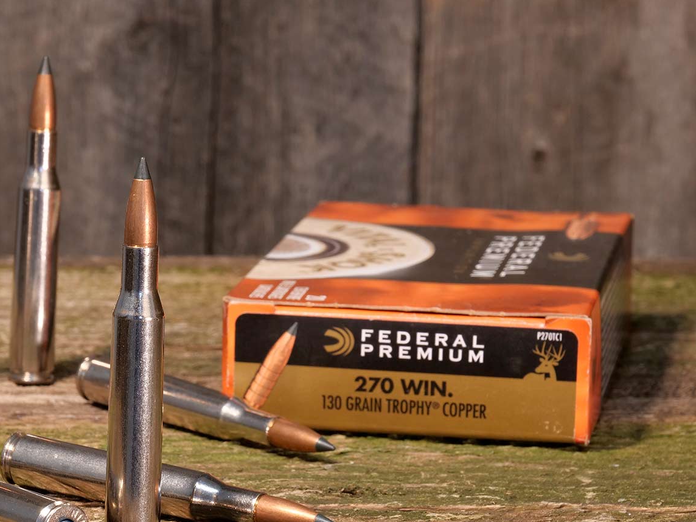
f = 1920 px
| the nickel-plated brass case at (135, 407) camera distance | 40cm. |
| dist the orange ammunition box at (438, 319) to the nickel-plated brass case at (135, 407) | 10cm. |
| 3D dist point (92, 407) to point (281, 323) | 6cm. |
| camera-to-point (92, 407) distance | 51cm. |
